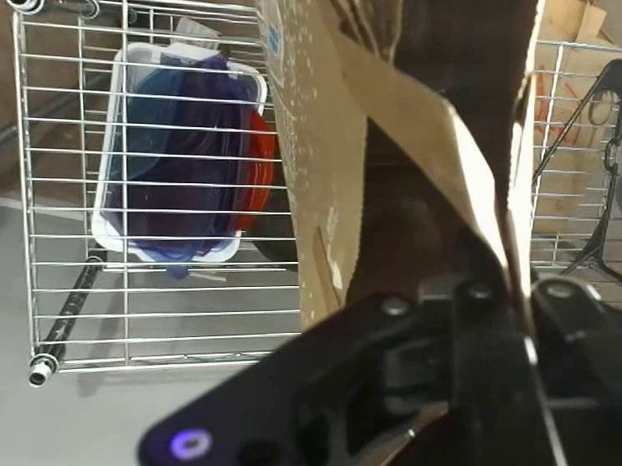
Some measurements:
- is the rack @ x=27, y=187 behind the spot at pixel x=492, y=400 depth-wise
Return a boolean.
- True
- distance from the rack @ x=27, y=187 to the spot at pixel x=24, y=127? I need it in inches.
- The vector from the rack @ x=27, y=187 to the spot at pixel x=24, y=127 has a length of 2.4 inches.
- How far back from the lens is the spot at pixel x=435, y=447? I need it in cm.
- Along the camera's viewing axis, the spot at pixel x=435, y=447 is 9.1 centimeters out.
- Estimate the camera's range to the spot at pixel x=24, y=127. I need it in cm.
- Along the camera's viewing axis, the spot at pixel x=24, y=127 is 64.4 centimeters out.
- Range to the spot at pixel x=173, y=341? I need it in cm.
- Seen from the camera, the spot at pixel x=173, y=341 lies at a depth of 108.3 centimeters.
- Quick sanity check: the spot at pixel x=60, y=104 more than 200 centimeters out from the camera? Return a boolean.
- False
